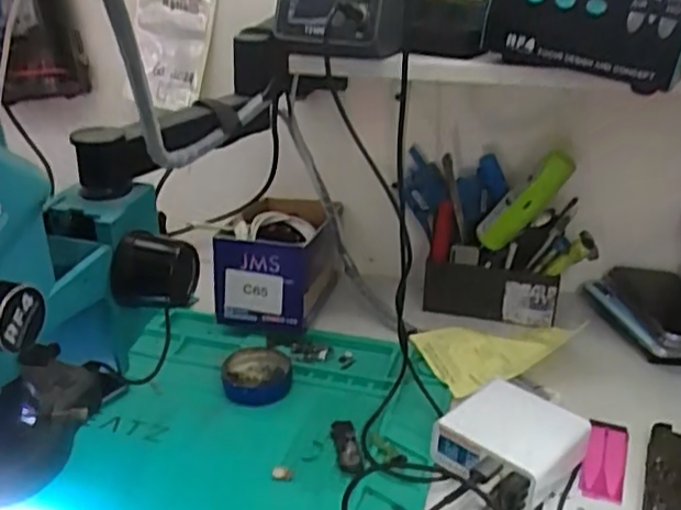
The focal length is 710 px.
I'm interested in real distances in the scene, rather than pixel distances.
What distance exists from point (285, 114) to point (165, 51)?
220 mm

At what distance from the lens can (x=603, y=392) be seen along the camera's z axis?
25.06 inches

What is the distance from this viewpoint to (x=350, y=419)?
600 mm

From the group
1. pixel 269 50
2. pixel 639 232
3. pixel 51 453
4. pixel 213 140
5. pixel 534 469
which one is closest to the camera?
pixel 51 453

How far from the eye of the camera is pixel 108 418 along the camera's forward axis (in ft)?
1.988

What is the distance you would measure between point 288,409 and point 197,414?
7.7 centimetres

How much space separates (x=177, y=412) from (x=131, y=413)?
0.039 m

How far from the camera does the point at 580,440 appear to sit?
532 millimetres

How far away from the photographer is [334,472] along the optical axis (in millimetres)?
542

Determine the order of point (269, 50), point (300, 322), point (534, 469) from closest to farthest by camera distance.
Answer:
point (534, 469), point (269, 50), point (300, 322)

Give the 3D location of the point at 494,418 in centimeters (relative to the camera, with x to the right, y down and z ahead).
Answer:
(11.6, 12.2, 53.5)

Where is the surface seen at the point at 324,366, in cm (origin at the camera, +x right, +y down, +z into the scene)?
(-1.5, 10.5, 67.4)

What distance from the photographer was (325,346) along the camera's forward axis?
70.6 centimetres

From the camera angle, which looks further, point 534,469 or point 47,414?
point 534,469

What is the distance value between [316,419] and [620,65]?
368 mm

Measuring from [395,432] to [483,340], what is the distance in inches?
6.50

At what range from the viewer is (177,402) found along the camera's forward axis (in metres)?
0.623

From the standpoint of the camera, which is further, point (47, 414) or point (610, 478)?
point (610, 478)

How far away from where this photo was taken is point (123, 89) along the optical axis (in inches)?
31.54

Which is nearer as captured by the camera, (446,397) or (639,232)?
(446,397)

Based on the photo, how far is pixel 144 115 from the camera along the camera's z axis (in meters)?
0.437

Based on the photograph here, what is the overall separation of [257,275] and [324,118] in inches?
8.44

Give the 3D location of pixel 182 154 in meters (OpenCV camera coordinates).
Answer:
(-0.118, -0.075, 0.535)
